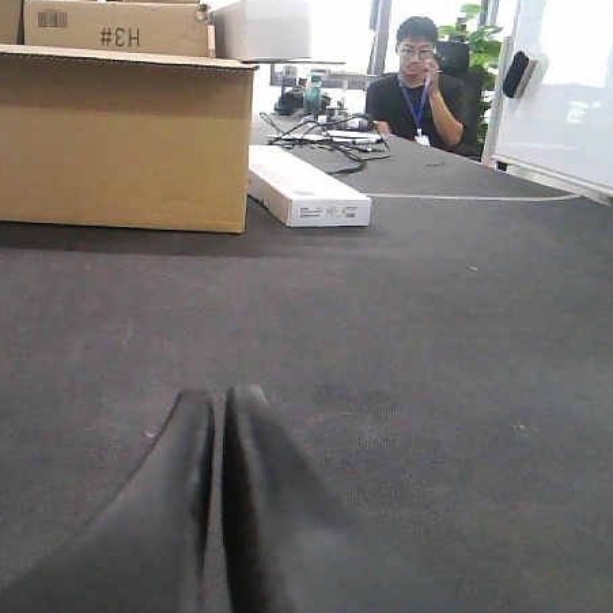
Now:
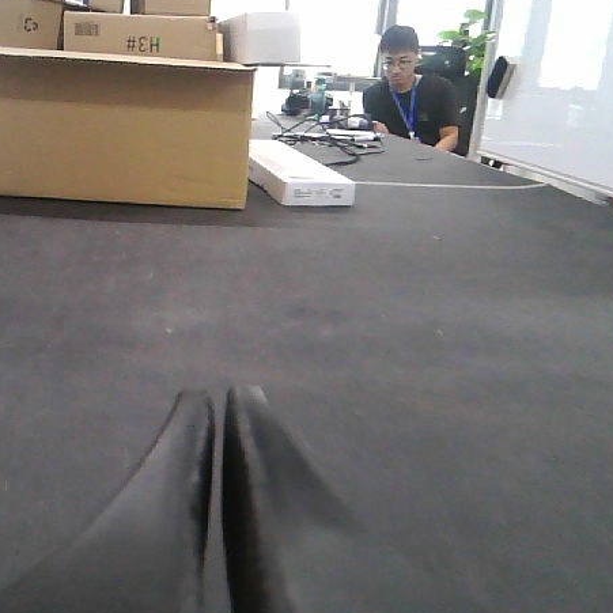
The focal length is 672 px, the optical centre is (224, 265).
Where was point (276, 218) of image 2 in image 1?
[282, 244]
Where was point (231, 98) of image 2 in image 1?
[227, 102]
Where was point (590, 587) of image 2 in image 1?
out of view
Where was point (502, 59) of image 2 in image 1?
[521, 54]
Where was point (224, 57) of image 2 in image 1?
[218, 53]
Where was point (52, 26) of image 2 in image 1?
[10, 16]
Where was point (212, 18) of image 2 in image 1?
[203, 6]
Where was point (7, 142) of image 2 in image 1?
out of view
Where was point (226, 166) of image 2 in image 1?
[222, 182]
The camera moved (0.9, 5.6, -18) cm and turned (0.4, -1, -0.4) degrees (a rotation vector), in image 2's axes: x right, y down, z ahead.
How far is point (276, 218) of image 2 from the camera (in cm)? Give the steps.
Match in image 1: (282, 244)
Lens distortion: small
Corrected for the turn = (282, 244) rotated by (-0.4, 1, 0.4) degrees = (294, 249)
Parallax in y = 249 - 218 = 31 px
Pixels from centre = 249 - 265 = -16 px
Depth = (focal length * move down - pixels from centre * move ahead) / parallax = (672 * 5.6 - (-16) * (-18)) / 31 = (3763.2 - 288) / 31 = 3475.2 / 31 = 112.1 cm
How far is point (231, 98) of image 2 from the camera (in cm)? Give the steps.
Match in image 1: (227, 102)
Lens distortion: small
Corrected for the turn = (227, 102) rotated by (-0.4, 1, 0.4) degrees = (240, 107)
Parallax in x = 240 - 231 = 9 px, too small to triangulate
Estimated depth ≈ 111.0 cm
